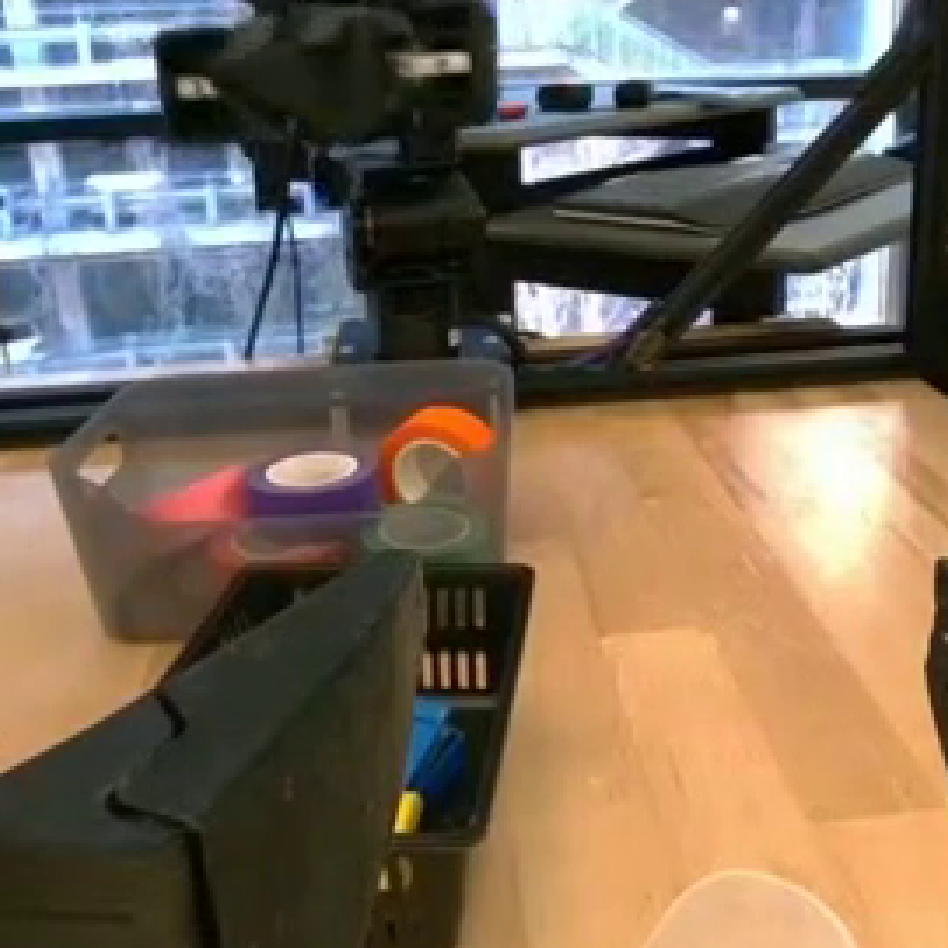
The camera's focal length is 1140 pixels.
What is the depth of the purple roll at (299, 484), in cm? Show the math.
Physical span ≈ 5.8 cm
Edge pixels: (246, 484), (376, 484)
Apparent span = 376 - 246 = 130 px
Distance = focal length · physical span / apparent span = 1140 · 5.8 / 130 = 50.9 cm
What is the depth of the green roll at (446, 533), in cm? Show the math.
Physical span ≈ 5.6 cm
Edge pixels: (365, 533), (491, 533)
Apparent span = 491 - 365 = 126 px
Distance = focal length · physical span / apparent span = 1140 · 5.6 / 126 = 50.7 cm
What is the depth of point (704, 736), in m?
0.41
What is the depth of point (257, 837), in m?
0.07
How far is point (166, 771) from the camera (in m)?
0.06
